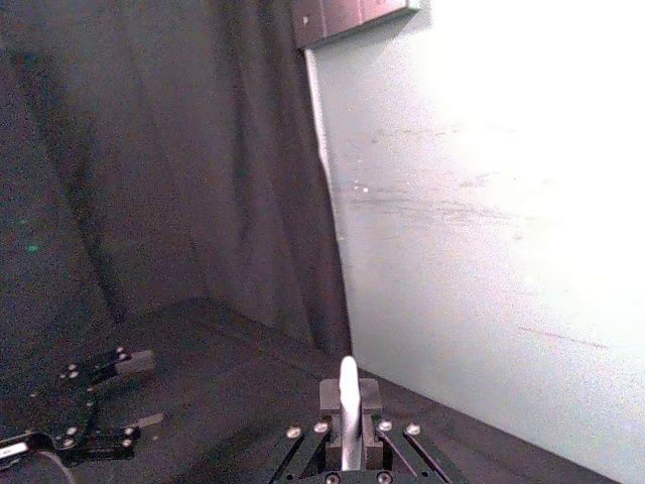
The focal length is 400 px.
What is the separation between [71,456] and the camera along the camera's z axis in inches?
12.17

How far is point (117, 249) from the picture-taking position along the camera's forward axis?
767 mm

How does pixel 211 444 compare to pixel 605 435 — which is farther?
pixel 605 435

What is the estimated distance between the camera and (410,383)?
0.902 metres

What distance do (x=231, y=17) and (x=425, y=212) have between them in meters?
0.535

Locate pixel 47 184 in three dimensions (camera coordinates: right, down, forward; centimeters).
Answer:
(-46.9, -10.1, 67.3)

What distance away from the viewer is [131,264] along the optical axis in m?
0.788

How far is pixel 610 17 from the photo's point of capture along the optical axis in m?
0.480

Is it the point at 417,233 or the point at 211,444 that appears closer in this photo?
the point at 211,444

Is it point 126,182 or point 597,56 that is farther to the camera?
point 126,182

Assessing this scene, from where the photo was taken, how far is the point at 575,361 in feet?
2.057

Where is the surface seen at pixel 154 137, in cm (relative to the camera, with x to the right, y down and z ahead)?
(-32.0, -20.2, 75.7)

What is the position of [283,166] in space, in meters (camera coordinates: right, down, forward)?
(-0.082, -0.164, 0.861)

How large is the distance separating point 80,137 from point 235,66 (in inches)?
12.57

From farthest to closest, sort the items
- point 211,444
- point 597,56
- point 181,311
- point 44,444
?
point 181,311 → point 597,56 → point 211,444 → point 44,444

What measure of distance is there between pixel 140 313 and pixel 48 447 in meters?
0.517

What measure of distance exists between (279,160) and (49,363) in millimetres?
567

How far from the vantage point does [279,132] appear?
2.754ft

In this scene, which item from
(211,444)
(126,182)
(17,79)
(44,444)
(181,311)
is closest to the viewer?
(44,444)

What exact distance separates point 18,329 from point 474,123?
846mm

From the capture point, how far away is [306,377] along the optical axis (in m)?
0.524

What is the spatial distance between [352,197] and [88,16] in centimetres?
57.7

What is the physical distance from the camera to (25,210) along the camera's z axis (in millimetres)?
661
